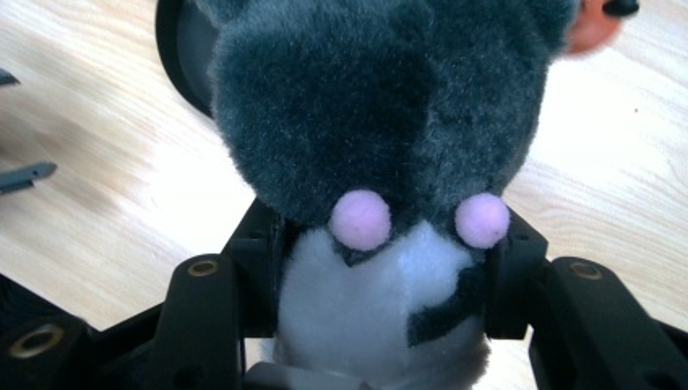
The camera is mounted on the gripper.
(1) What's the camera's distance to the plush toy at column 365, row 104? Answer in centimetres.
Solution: 6.6 cm, roughly.
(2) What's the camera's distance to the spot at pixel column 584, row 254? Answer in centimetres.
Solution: 28.0 cm, roughly.
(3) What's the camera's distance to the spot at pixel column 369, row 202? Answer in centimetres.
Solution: 6.9 cm, roughly.
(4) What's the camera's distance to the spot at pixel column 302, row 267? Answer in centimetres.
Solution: 8.0 cm, roughly.
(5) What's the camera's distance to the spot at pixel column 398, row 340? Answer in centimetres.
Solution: 7.4 cm, roughly.
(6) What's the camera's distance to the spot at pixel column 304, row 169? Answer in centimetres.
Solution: 7.1 cm, roughly.
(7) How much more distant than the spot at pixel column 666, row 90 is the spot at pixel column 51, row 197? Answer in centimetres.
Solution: It's 6.3 cm farther away.
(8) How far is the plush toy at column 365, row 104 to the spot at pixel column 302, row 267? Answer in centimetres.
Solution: I get 3.8 cm.
